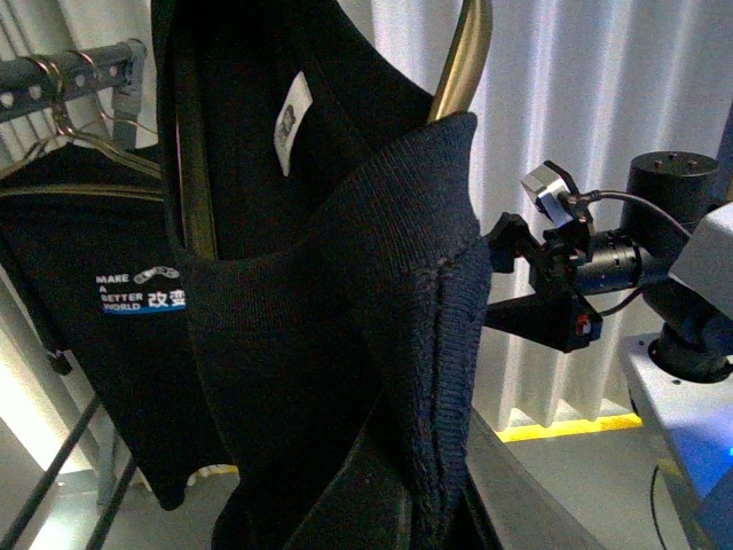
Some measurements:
Operator: Taking depth into account, what's the distance between pixel <278, 422> and the rack near <69, 71>?
Robot: around 58 centimetres
Operator: Does the brass-coloured bar near <458, 59> lie farther from the camera than pixel <684, 261>?
Robot: no
